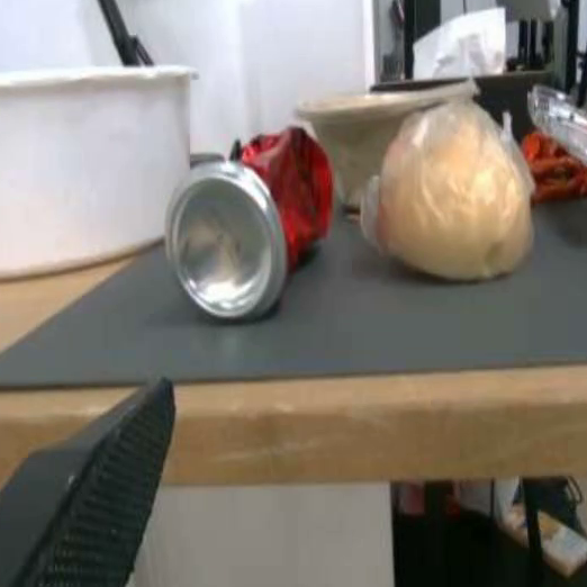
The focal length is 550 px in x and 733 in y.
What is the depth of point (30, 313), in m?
0.293
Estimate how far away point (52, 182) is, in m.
0.337
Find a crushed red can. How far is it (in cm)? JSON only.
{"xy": [245, 219], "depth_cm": 23.1}
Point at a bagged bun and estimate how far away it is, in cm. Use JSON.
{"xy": [451, 208], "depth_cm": 25.8}
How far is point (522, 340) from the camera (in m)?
0.210
